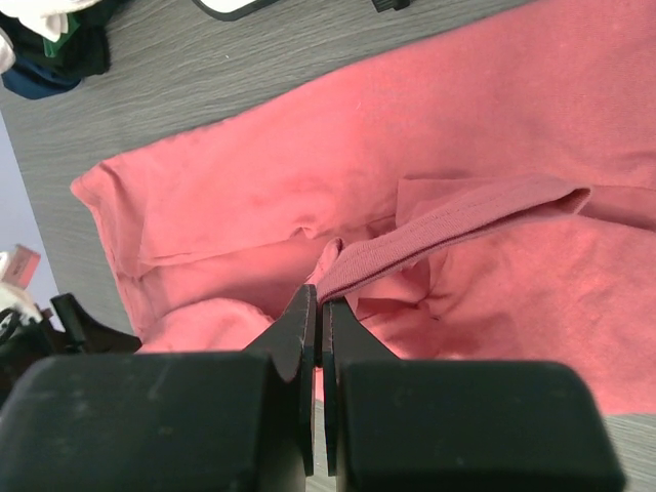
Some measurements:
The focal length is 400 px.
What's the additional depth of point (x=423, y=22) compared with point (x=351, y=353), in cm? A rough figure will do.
Around 14cm
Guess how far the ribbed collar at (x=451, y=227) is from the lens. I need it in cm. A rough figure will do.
Around 14cm
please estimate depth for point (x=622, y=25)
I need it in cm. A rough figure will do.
Around 17cm
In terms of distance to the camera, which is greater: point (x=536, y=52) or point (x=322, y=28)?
Point (x=322, y=28)
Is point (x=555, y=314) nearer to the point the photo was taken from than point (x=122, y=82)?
Yes
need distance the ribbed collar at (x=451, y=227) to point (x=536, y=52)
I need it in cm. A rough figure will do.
Around 12cm
